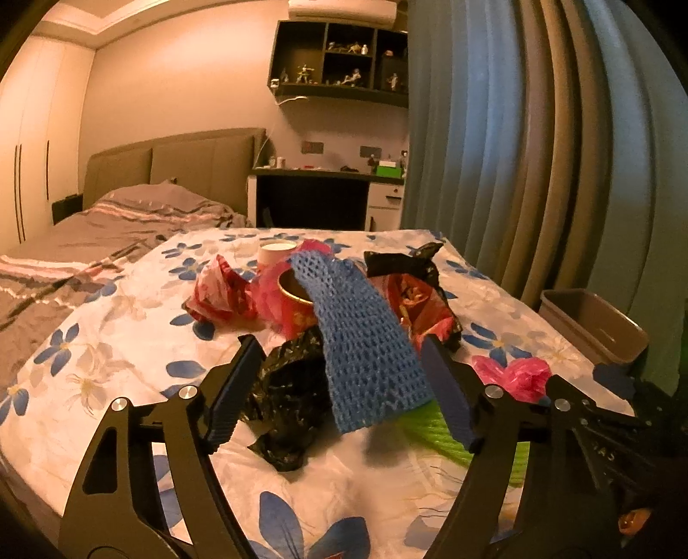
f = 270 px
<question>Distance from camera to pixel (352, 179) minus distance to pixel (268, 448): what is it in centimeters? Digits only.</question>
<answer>136.6</answer>
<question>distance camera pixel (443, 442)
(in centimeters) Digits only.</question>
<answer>15.5</answer>
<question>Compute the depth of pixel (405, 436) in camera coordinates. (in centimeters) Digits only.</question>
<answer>17.7</answer>
